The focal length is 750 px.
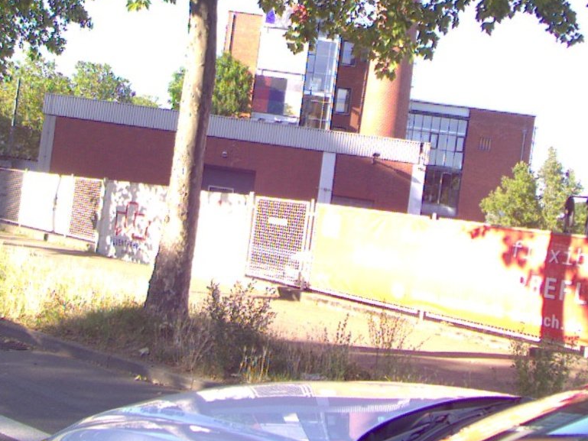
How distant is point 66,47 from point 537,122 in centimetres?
5496

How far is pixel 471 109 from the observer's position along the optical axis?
209 ft

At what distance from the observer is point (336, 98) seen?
2499 inches

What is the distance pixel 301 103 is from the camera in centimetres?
5454

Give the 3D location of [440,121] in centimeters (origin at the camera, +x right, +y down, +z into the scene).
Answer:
(1268, -833, 6736)

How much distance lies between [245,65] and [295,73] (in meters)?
9.74

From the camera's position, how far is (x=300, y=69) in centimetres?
5447

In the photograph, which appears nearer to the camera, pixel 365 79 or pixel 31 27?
pixel 31 27

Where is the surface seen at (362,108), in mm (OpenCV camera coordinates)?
(4975, -7988, 56262)

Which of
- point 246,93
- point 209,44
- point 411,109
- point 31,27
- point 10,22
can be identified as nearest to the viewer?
point 209,44

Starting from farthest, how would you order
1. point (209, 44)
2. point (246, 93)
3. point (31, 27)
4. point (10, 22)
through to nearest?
point (246, 93) → point (31, 27) → point (10, 22) → point (209, 44)

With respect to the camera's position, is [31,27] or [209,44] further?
[31,27]

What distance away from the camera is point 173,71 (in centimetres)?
5417

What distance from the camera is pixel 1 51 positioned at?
18291 millimetres

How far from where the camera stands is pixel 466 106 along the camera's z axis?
63714 mm

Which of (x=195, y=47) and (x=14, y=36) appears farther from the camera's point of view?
(x=14, y=36)

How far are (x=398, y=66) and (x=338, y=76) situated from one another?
54106 mm

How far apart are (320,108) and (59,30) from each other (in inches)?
1697

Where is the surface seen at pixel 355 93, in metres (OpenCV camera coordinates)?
(5.04, -10.19, 63.47)

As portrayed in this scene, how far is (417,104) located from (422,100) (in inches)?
22.6

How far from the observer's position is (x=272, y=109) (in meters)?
54.4

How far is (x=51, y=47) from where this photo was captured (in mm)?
17730

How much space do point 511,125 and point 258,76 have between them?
22.7m
